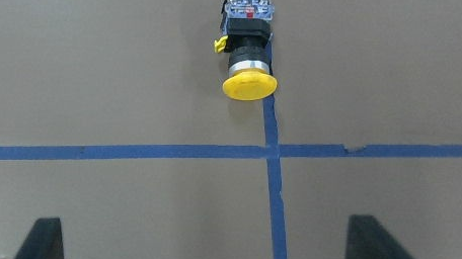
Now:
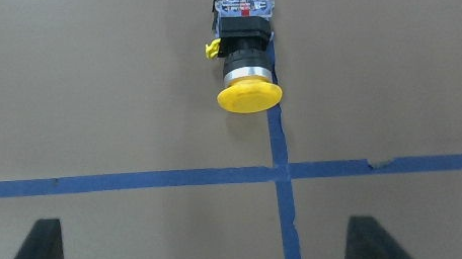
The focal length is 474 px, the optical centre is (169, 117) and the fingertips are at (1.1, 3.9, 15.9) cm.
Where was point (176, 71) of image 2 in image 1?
[188, 61]
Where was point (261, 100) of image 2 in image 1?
[260, 89]
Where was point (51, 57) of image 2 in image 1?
[81, 43]
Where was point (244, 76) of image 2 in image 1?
[246, 68]
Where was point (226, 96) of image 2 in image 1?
[230, 84]
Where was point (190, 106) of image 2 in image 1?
[199, 91]
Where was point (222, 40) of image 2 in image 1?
[229, 38]
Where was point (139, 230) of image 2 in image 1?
[150, 193]
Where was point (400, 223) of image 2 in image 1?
[368, 199]
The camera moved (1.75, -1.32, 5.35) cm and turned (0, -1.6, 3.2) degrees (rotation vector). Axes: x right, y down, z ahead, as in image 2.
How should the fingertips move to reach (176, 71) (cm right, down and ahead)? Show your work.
Match in image 1: (188, 61)
Lens distortion: small
Corrected for the turn = (188, 61) rotated by (0, 1.6, -3.2) degrees = (198, 60)
Shift in x = 198 - 176 = 22 px
Pixels from centre = 198 - 169 = 29 px
Depth = (focal length · move right - pixels from centre · move ahead) / shift = (474 · 1.75 - 29 · 5.35) / 22 = (829.5 - 155.15) / 22 = 674.35 / 22 = 30.7 cm
Right of the camera = (x - centre x) · depth / focal length = (176 - 169) · 30.7 / 474 = 0.5 cm
Down from the camera = (y - centre y) · depth / focal length = (71 - 117) · 30.7 / 474 = -3.0 cm
Offset = (right, down, depth) - fingertips = (0.5, -3.0, 30.7) - (1.1, 3.9, 15.9) = (-0.6, -6.9, 14.8) cm
Would closing now pinch that exact spot? no
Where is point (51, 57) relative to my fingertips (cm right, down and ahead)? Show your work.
Match in image 1: (81, 43)
Lens distortion: small
Corrected for the turn = (81, 43) rotated by (0, 1.6, -3.2) degrees = (91, 48)
Shift in x = 91 - 51 = 40 px
Pixels from centre = 91 - 169 = -78 px
Depth = (focal length · move right - pixels from centre · move ahead) / shift = (474 · 1.75 - (-78) · 5.35) / 40 = (829.5 - (-417.3)) / 40 = 1246.8 / 40 = 31.2 cm
Right of the camera = (x - centre x) · depth / focal length = (51 - 169) · 31.2 / 474 = -7.8 cm
Down from the camera = (y - centre y) · depth / focal length = (57 - 117) · 31.2 / 474 = -3.9 cm
Offset = (right, down, depth) - fingertips = (-7.8, -3.9, 31.2) - (1.1, 3.9, 15.9) = (-8.9, -7.8, 15.3) cm
Would closing now pinch that exact spot? no
